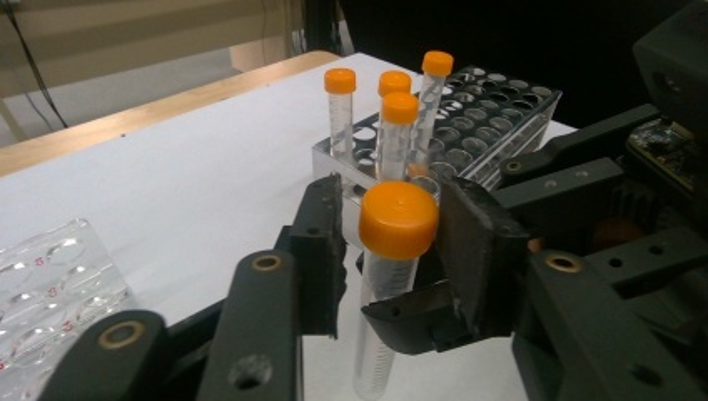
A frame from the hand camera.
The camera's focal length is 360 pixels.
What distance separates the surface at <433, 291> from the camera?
11.1 centimetres
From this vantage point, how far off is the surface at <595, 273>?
6.5 centimetres
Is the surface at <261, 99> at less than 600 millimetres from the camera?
yep
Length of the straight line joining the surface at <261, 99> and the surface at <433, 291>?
43.3 centimetres
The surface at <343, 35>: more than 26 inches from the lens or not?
yep
